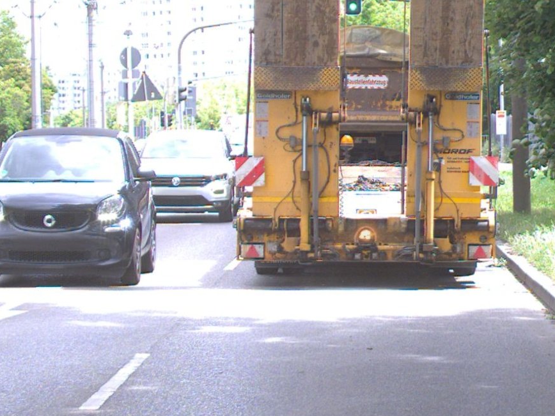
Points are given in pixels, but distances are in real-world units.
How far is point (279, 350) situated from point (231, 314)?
9.16 ft

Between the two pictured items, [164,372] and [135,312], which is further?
[135,312]

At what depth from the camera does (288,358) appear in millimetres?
15039

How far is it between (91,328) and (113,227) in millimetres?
4819

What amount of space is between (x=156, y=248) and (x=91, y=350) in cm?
657

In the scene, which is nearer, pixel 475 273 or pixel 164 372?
pixel 164 372

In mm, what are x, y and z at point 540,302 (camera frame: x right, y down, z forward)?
(2364, 846, 19629)

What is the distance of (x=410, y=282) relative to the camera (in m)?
21.9

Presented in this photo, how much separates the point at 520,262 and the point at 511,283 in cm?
272

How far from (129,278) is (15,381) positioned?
915 cm

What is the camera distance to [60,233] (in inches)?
859

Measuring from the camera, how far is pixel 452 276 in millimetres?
22789

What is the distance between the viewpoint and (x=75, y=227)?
71.5ft

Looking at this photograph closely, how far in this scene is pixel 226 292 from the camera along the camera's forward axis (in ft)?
67.6

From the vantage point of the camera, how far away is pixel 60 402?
12.6 meters

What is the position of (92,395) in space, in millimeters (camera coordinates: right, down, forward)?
(-1077, 1085, 12896)

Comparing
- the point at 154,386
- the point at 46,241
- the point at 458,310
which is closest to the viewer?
the point at 154,386

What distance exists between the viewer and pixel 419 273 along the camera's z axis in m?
23.6

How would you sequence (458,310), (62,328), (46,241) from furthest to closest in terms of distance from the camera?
(46,241)
(458,310)
(62,328)

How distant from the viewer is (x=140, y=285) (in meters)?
21.5

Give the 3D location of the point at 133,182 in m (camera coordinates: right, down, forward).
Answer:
(-1.43, -0.25, 21.98)

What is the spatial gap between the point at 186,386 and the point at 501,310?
19.3 ft

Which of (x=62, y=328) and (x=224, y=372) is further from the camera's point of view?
(x=62, y=328)
